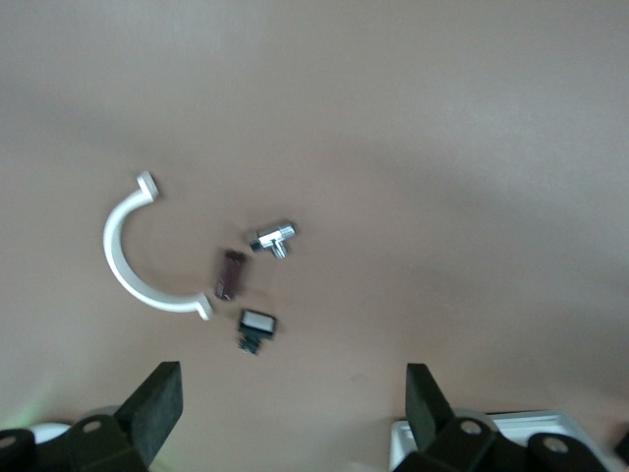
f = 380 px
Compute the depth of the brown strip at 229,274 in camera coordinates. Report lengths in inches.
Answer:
It's about 19.4 in away.
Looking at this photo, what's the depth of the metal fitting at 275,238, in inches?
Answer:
Somewhere near 18.7 in.
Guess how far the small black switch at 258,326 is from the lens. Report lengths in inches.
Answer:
It's 20.2 in away.
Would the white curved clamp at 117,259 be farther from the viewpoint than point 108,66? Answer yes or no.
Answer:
Yes
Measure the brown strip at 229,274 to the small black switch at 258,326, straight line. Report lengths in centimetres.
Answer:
It comes to 8.3 cm.
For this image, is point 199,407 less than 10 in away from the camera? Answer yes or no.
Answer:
No
